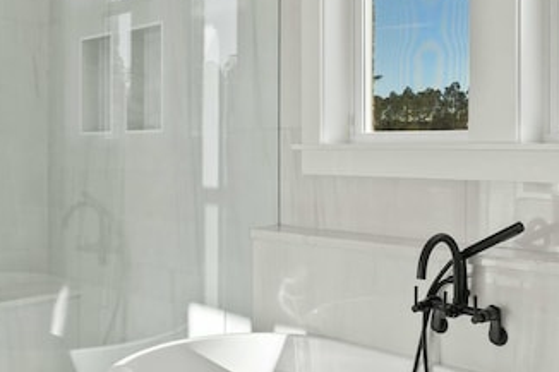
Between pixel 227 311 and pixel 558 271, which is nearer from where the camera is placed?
pixel 558 271

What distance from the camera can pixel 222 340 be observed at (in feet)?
7.60

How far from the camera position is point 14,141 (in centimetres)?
202

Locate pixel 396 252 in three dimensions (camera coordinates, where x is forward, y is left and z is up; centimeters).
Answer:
(215, -35, -20)

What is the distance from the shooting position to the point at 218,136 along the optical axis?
244 cm

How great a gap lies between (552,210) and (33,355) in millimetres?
1472

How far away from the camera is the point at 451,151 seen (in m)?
2.10

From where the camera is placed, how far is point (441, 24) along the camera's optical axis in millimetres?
2257

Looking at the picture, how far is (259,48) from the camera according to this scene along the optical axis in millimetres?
2528

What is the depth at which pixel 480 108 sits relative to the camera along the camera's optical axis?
2.07m

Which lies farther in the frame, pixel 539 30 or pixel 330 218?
pixel 330 218

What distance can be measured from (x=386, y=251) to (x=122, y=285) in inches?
31.5

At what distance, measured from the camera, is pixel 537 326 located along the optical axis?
1.88 metres

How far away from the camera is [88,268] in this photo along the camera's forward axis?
7.08ft

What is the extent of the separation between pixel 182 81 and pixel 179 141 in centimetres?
19

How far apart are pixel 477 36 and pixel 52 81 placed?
1.22 metres

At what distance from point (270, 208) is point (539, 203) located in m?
0.99

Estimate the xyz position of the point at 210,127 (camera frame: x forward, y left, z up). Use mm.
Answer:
(2413, 228, 194)

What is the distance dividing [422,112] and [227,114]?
653mm

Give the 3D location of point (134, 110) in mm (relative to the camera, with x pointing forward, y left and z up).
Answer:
(2216, 437, 230)
